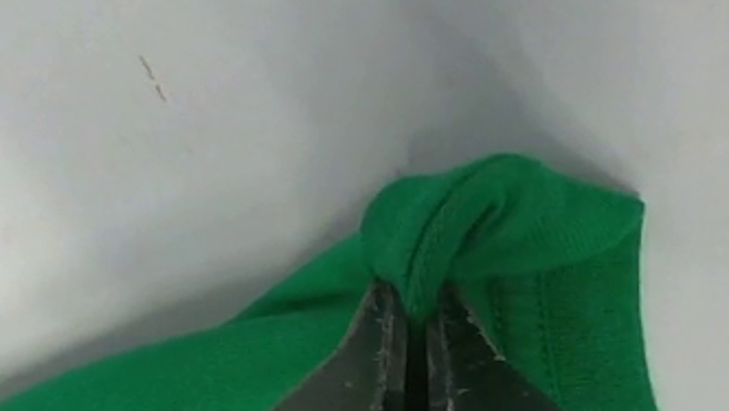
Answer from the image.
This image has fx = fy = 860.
how much to nudge the hand left or right for the green fabric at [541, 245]
(in centimetres) Answer: It comes to 2.1 centimeters right.
How far must I push the gripper forward so the fingertips line up with the green fabric (centimetres)? Answer: That'd be 0.5 centimeters.
